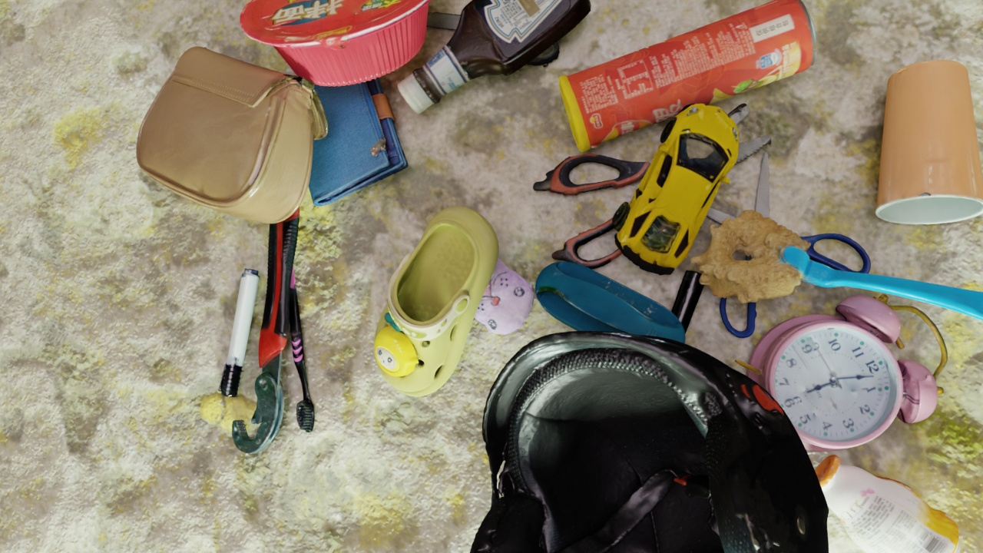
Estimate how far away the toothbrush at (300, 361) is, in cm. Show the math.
Edges: (293, 272), (307, 432)
True size across the line of sight ≈ 16.0 cm
Size in pixels = √((307 − 293)² + (432 − 272)²) = 161 px
Focal length ≈ 700 px
Depth = focal length × true size ÷ size in pixels = 700 × 16.0 ÷ 161 = 69.6 cm
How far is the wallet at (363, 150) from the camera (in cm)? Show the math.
Edges: (323, 86), (323, 205)
True size across the line of sight ≈ 12.0 cm
Size in pixels = 205 − 86 = 119 px
Depth = focal length × true size ÷ size in pixels = 700 × 12.0 ÷ 119 = 70.6 cm
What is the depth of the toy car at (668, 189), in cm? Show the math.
Edges: (724, 111), (636, 264)
True size across the line of sight ≈ 15.6 cm
Size in pixels = √((724 − 636)² + (264 − 111)²) = 177 px
Depth = focal length × true size ÷ size in pixels = 700 × 15.6 ÷ 177 = 61.7 cm
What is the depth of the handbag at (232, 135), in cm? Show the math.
Edges: (145, 115), (310, 172)
True size across the line of sight ≈ 17.1 cm
Size in pixels = √((310 − 145)² + (172 − 115)²) = 175 px
Depth = focal length × true size ÷ size in pixels = 700 × 17.1 ÷ 175 = 68.4 cm
